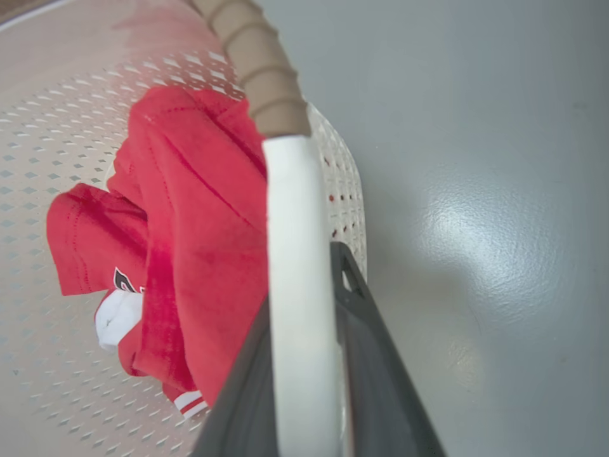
the surface at (x=54, y=404) → the surface at (x=16, y=350) length = 5 cm
the surface at (x=569, y=130) depth from viewpoint = 17 cm
sensor-to-surface at (x=424, y=79) distance = 20 cm
the surface at (x=150, y=320) vs the surface at (x=16, y=350) farther = the surface at (x=16, y=350)
farther-by the surface at (x=54, y=404) vs the surface at (x=577, y=390) = 3 cm
the surface at (x=384, y=229) distance to camera = 21 cm
